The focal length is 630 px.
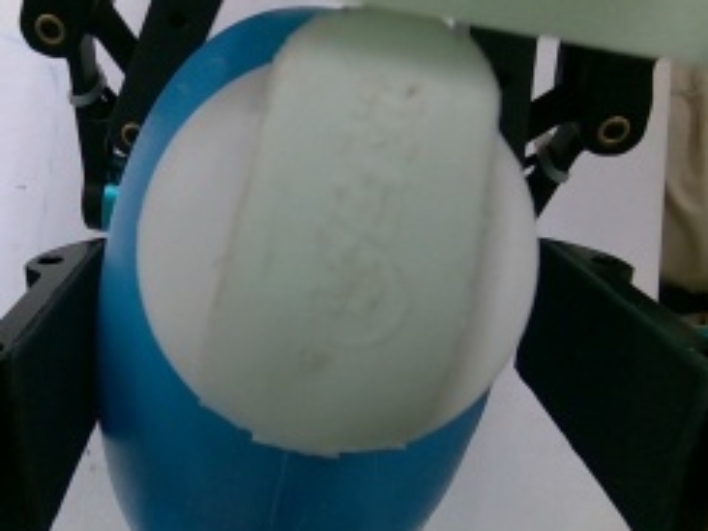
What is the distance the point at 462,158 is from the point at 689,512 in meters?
0.05

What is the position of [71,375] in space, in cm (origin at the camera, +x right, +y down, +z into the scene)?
(-3.9, 1.5, 8.1)

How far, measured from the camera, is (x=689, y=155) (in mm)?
449

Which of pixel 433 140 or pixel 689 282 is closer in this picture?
pixel 433 140

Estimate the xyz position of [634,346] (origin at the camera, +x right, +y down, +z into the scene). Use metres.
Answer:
(0.036, 0.011, 0.087)

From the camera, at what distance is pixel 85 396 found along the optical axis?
0.09 m

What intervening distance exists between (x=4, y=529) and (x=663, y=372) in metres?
0.08

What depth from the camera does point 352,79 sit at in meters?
0.07

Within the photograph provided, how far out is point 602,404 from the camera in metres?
0.09

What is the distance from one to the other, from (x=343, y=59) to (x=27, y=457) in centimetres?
6.0

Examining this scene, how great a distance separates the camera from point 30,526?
0.07 m

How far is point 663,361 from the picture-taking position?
3.25 inches

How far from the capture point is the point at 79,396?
3.32 inches

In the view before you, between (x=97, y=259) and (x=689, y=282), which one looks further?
(x=689, y=282)

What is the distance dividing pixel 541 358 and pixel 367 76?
64mm

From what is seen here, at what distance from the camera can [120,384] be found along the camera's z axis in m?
0.08

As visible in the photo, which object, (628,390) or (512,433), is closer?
(628,390)
